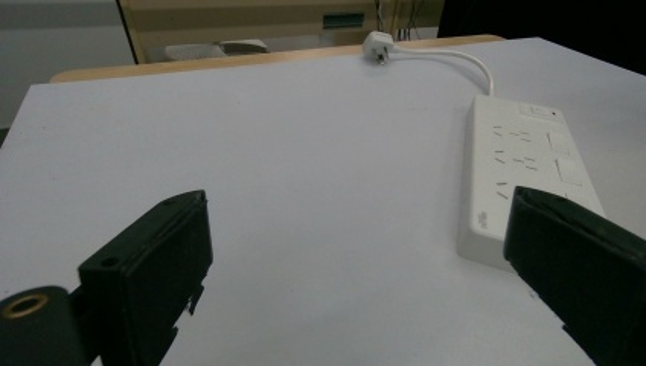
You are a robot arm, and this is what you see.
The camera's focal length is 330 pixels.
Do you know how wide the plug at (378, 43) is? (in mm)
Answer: I'd estimate 37 mm.
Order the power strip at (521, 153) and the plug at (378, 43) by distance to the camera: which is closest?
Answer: Looks like the power strip.
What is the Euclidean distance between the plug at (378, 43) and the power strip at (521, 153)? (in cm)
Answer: ~25.8 cm
